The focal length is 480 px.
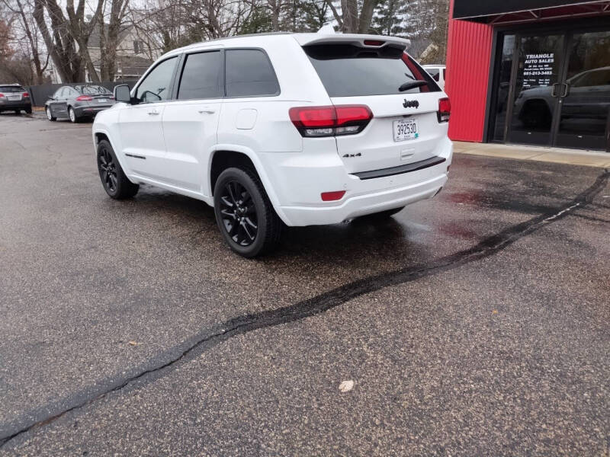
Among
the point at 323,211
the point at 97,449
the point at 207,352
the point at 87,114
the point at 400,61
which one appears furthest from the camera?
the point at 87,114

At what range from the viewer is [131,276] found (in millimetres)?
3959

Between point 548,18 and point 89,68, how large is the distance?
2676cm

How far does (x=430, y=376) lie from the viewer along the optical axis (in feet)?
8.40

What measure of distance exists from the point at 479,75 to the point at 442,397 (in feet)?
33.6

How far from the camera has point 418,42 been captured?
39906mm

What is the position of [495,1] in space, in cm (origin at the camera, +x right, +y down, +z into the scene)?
(368, -440, 923)

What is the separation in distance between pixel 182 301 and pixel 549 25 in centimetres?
980

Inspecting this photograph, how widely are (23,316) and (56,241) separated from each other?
1.76 meters

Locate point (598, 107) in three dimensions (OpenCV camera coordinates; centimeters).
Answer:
(583, -241, 947)

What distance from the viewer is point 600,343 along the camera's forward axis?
284 centimetres

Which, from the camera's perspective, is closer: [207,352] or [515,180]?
[207,352]

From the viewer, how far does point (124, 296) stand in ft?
11.8

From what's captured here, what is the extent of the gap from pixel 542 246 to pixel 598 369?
2.05 meters

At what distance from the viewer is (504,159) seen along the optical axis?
9.25m

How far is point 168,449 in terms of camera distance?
2.12 metres

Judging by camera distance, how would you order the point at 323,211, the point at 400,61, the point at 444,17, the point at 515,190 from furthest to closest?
the point at 444,17 → the point at 515,190 → the point at 400,61 → the point at 323,211

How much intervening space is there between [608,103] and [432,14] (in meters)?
26.4

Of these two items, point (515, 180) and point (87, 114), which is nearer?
point (515, 180)

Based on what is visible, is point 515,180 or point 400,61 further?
point 515,180

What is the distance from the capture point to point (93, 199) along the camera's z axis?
665cm

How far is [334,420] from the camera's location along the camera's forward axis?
227 cm

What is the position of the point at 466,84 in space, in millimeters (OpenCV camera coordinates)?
(3819, -3404, 11312)
